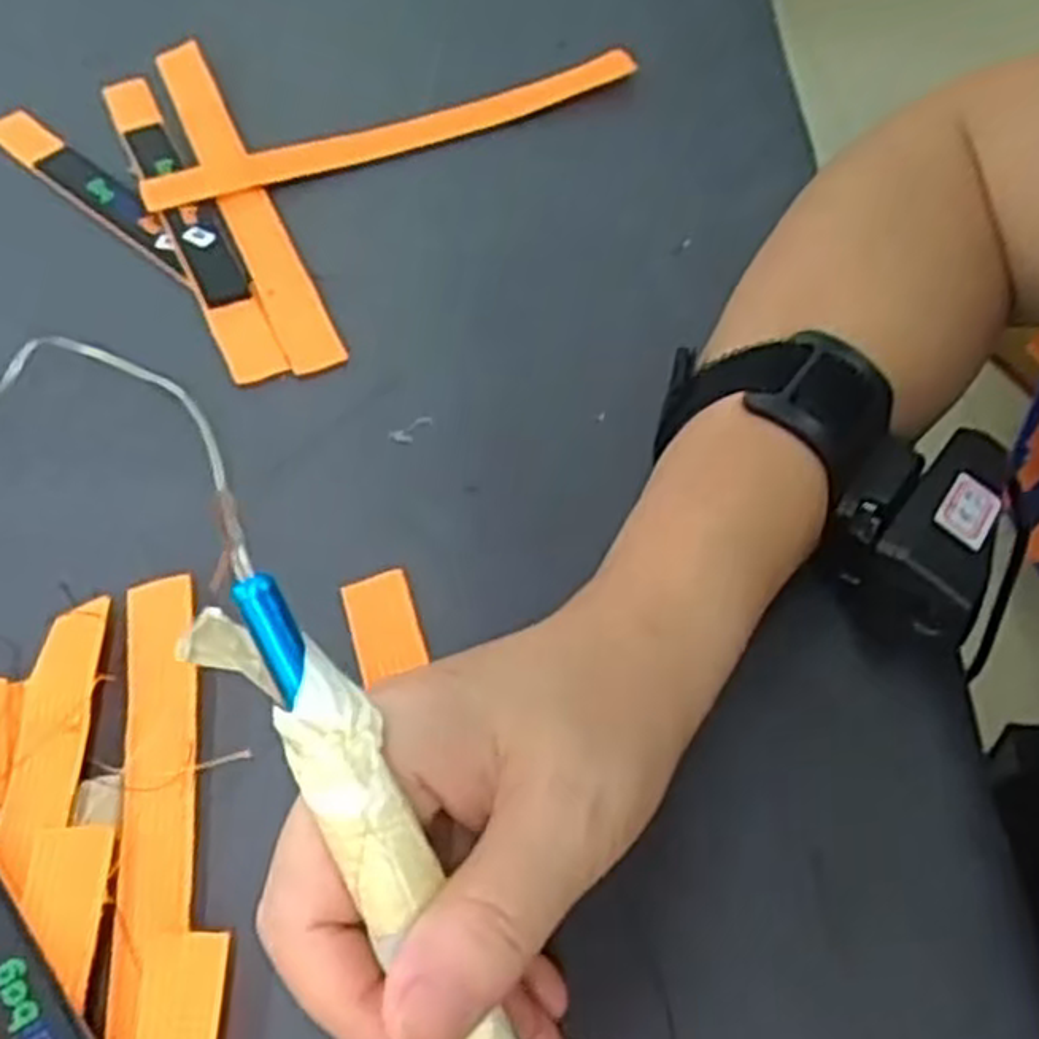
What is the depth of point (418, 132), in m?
0.483
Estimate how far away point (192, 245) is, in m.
0.468
